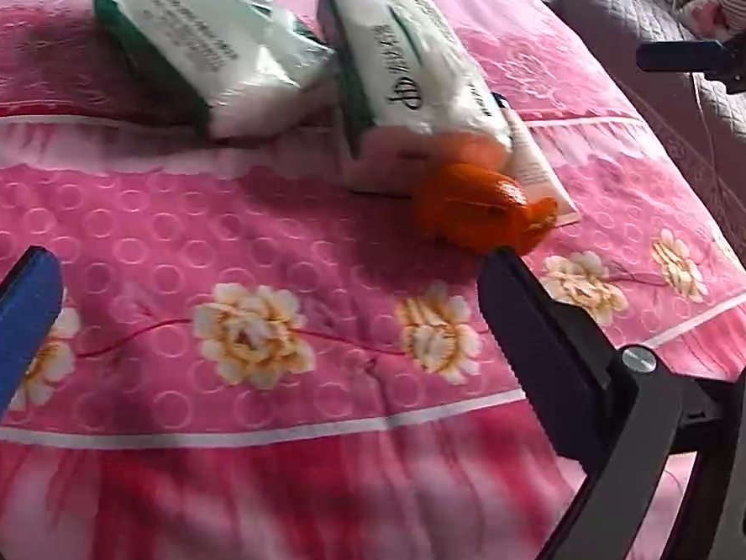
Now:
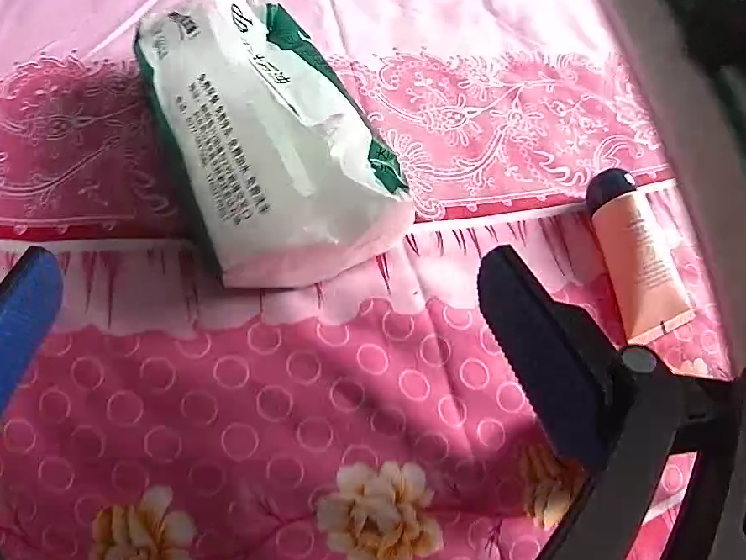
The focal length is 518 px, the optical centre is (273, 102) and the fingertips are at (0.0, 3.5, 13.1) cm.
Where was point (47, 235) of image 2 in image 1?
[0, 112]
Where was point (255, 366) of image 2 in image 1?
[154, 199]
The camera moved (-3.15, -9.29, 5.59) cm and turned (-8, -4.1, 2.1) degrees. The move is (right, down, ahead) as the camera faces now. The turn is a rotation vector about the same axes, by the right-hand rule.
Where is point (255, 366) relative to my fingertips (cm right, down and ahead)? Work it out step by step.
Same point in image 1: (154, 199)
Lens distortion: too large to triangulate
Estimated depth ~ 19.0 cm
Right of the camera ~ -0.7 cm
Down from the camera ~ 10.7 cm
Offset = (right, down, depth) - fingertips = (-0.7, 10.7, 19.0) - (0.0, 3.5, 13.1) = (-0.7, 7.2, 5.9) cm
Between the fingers? no
